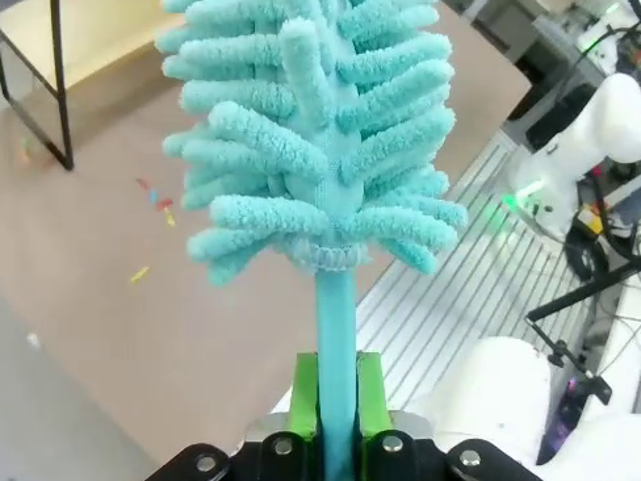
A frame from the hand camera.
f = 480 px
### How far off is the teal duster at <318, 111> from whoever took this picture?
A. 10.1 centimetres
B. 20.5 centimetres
A

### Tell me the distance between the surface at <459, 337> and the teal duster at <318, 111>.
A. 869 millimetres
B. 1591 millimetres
A

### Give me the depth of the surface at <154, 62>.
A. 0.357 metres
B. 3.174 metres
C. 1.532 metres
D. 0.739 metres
D

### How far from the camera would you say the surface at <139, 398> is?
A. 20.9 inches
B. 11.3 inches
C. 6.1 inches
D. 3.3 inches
A

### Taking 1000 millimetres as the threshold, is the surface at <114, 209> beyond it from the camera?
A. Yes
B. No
B

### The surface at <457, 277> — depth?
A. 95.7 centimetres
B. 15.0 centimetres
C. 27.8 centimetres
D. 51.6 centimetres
A

